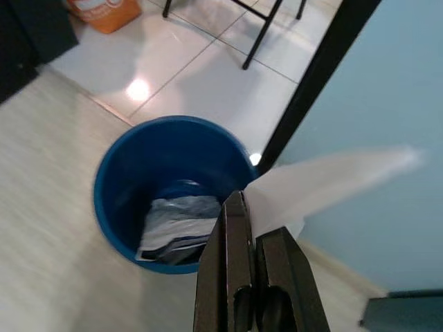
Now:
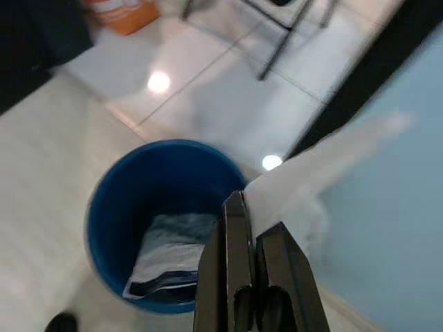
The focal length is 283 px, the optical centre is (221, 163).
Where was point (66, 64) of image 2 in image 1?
[51, 63]
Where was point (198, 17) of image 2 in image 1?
[179, 13]
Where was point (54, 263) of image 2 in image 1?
[55, 255]
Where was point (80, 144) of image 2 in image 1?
[72, 139]
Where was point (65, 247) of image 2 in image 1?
[65, 238]
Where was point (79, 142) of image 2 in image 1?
[70, 137]
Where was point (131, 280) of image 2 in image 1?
[140, 250]
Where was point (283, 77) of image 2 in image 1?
[265, 65]
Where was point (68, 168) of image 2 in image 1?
[61, 162]
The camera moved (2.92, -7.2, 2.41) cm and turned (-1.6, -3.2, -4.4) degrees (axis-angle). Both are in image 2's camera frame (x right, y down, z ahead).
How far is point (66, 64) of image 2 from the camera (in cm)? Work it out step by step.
Match in image 1: (51, 63)
Lens distortion: small
Without the rotation = (51, 63) rotated by (1.6, 3.2, 4.4) degrees = (78, 45)
Parallax in y = 45 - 64 = -19 px
Pixels from centre = 45 - 163 = -118 px
Depth = (focal length * move down - pixels from centre * move ahead) / parallax = (283 * (-7.2) - (-118) * 2.41) / (-19) = (-2037.6 - (-284.38)) / (-19) = -1753.22 / (-19) = 92.3 cm
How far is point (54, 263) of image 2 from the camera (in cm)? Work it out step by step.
Match in image 1: (55, 255)
Lens distortion: small
Without the rotation = (55, 255) rotated by (1.6, 3.2, 4.4) degrees = (71, 232)
Parallax in y = 232 - 263 = -31 px
Pixels from centre = 232 - 163 = 69 px
Depth = (focal length * move down - pixels from centre * move ahead) / parallax = (283 * (-7.2) - 69 * 2.41) / (-31) = (-2037.6 - 166.29) / (-31) = -2203.89 / (-31) = 71.1 cm
